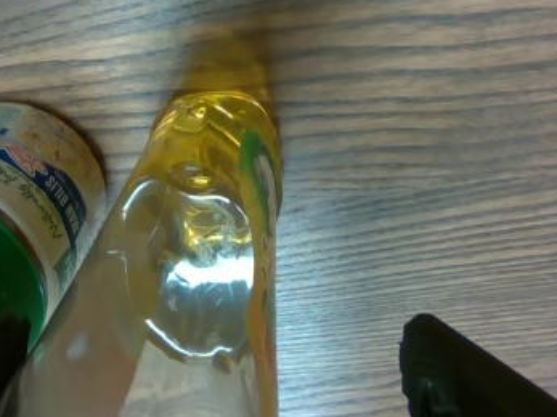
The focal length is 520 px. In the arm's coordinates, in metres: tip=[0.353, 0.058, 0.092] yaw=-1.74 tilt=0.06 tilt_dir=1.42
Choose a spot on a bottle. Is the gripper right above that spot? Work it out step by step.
Bottle: pixel (185, 236)
Spot straight below the gripper: (245, 131)
Gap right in the image ≈ -0.009 m
Gap up in the image ≈ 0.011 m, after correcting for the viewing angle (in raw pixels, the point is below the landing spot)
Image right, in the arm's axes = (cos(yaw), sin(yaw)) = (cos(-1.74), sin(-1.74)) = (-0.168, -0.986)
Image up, in the arm's axes = (-sin(yaw), cos(yaw)) = (0.986, -0.168)
Move = gap right × image right + gap up × image up = -0.009 × (-0.168, -0.986) + 0.011 × (0.986, -0.168) = (0.012, 0.007) m
New position = tip + move = (0.353, 0.058) + (0.012, 0.007) = (0.365, 0.065) m
Distance to move = √(0.012² + 0.007²) = 0.014 m
Lined up (within 0.02 m)? 0.014 < 0.02, so yes
